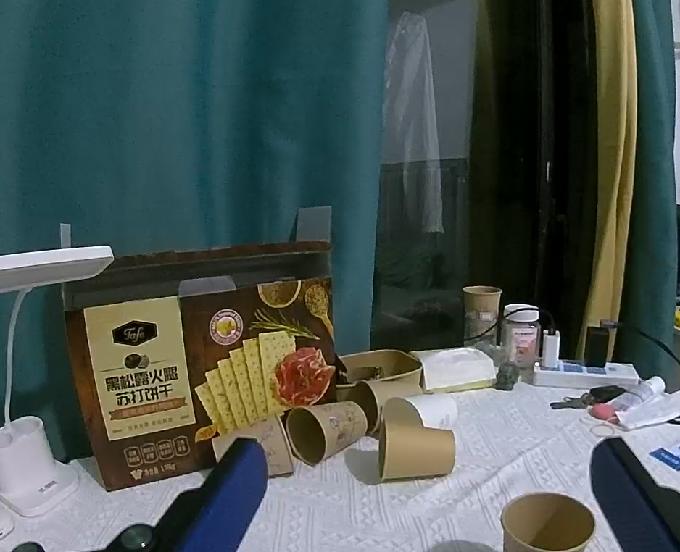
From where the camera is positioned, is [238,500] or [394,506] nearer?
[238,500]

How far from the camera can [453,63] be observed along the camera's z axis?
4.762ft

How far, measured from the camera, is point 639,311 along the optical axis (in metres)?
1.047

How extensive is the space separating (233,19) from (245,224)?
0.308 m

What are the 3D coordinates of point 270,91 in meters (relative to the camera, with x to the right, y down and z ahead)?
(-0.108, -0.266, 0.604)

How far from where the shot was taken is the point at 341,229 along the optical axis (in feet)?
2.179

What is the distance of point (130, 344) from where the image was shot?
0.445 meters

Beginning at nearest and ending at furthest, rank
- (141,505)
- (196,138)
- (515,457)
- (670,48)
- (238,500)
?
(238,500) → (141,505) → (515,457) → (196,138) → (670,48)

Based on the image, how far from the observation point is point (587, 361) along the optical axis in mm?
690

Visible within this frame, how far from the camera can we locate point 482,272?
1410mm

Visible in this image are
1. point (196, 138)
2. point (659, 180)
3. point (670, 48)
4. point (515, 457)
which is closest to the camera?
point (515, 457)

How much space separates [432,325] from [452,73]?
3.045ft

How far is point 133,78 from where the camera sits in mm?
495

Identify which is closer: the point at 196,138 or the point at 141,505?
the point at 141,505

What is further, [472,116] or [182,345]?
[472,116]

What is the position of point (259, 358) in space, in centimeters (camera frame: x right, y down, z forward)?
(-9.9, 9.7, 52.7)

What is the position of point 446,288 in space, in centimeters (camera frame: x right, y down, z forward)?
(37.1, 4.3, 153.0)

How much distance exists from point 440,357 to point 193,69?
1.896 feet

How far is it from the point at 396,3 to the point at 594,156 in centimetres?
101.5

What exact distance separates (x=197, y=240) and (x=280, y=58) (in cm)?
28.2

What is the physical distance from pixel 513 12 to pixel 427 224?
835 mm

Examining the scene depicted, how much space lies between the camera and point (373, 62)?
0.601 m

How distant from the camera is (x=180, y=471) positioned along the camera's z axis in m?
0.482
